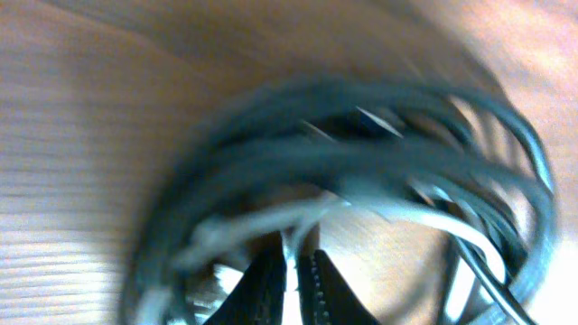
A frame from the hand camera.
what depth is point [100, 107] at 7.0 centimeters
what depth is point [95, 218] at 7.9 centimeters
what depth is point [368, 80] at 8.0 centimeters
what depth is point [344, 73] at 7.8 centimeters
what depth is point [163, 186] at 8.0 centimeters
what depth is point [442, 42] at 8.0 centimeters
